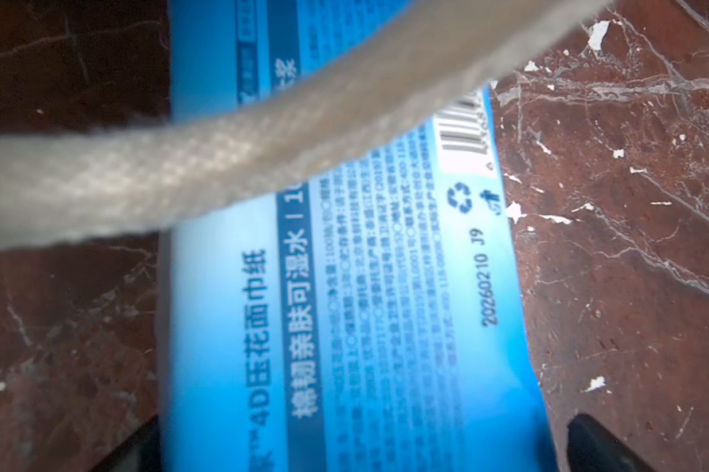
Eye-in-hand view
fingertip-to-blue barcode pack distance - 18mm.
